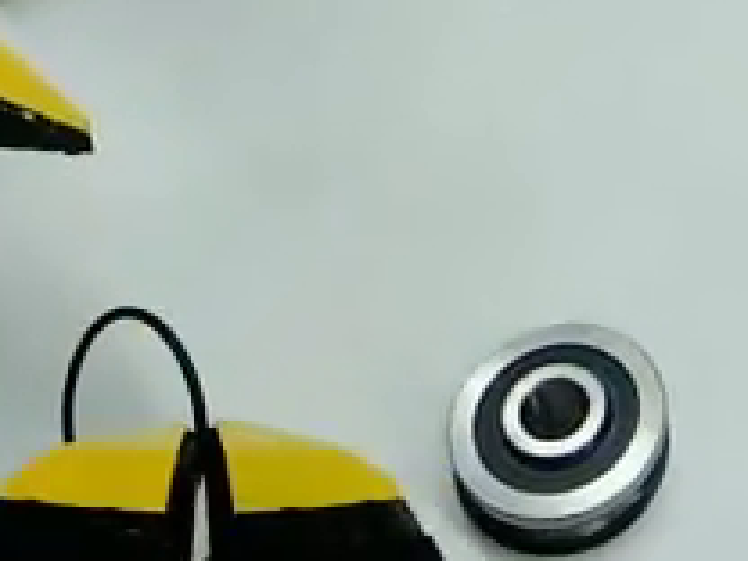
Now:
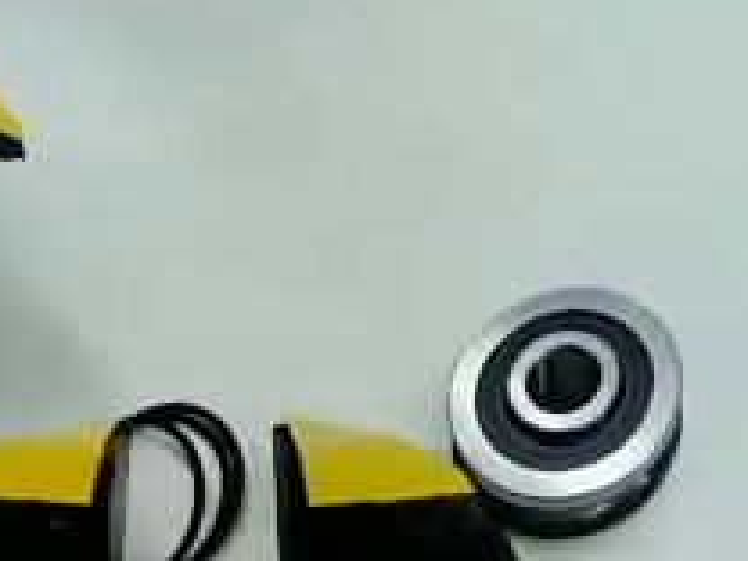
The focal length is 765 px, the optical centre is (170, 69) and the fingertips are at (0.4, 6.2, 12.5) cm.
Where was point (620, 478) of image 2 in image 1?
[607, 500]
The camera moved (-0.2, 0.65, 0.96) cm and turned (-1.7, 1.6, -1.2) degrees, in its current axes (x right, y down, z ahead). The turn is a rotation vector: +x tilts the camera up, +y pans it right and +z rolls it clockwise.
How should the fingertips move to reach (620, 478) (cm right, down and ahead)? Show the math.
Same point in image 1: (607, 500)
Lens distortion: noticeable, but triangulation still works here
Corrected for the turn = (607, 500) rotated by (1.7, -1.6, 1.2) degrees = (564, 473)
Disparity in x = 564 - 620 = -56 px
Pixels from centre = 564 - 170 = 394 px
Depth = (focal length × move right - pixels from centre × move ahead) / disparity = (765 × (-0.2) - 394 × 0.96) / (-56) = (-153 - 378.24) / (-56) = -531.24 / (-56) = 9.5 cm
Right of the camera ≈ 7.3 cm
Down from the camera ≈ 6.6 cm
From the fingertips = (right, down, depth) - fingertips = (7.3, 6.6, 9.5) - (0.4, 6.2, 12.5) = (6.9, 0.4, -3.0) cm
Is that point where the fingertips would close? no
